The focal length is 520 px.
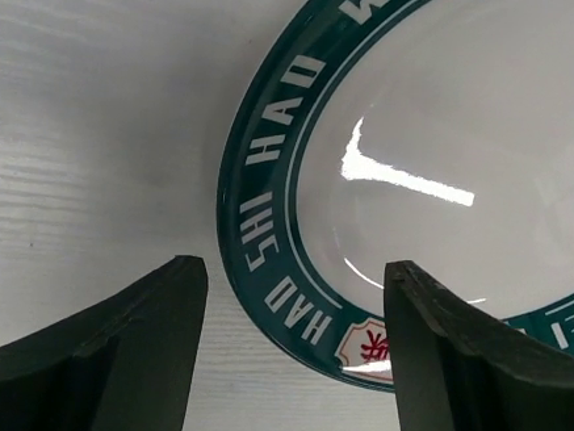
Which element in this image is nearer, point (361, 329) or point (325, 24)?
point (325, 24)

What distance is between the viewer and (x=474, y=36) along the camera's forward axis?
16.1cm

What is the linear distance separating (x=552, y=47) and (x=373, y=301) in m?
0.112

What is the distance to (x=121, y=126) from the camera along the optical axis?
148 millimetres

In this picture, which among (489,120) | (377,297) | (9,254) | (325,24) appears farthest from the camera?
(377,297)

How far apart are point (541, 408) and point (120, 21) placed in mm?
130

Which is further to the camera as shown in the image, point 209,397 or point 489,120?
point 209,397

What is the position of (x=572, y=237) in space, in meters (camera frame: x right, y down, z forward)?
(0.122, 0.009, 0.213)

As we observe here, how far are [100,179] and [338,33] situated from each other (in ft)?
0.263

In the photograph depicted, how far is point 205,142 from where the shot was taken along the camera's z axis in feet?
0.513

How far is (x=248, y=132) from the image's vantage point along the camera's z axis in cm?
14.5

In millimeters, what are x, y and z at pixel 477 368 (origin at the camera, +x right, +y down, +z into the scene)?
(28, 22, 74)

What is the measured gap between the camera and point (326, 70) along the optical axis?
0.479 feet

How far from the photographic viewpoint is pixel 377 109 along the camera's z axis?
0.166m

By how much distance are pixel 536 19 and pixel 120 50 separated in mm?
128

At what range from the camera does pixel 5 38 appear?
0.131 m

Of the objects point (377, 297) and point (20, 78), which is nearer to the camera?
point (20, 78)

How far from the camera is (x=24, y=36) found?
0.431 ft

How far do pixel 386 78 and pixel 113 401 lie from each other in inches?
4.80

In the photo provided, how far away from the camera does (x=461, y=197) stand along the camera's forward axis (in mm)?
192

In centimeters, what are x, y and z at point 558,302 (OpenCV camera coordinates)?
(12.2, 3.9, 22.3)

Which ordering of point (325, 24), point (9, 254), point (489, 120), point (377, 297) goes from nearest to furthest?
point (325, 24), point (9, 254), point (489, 120), point (377, 297)

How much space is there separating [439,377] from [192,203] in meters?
0.097
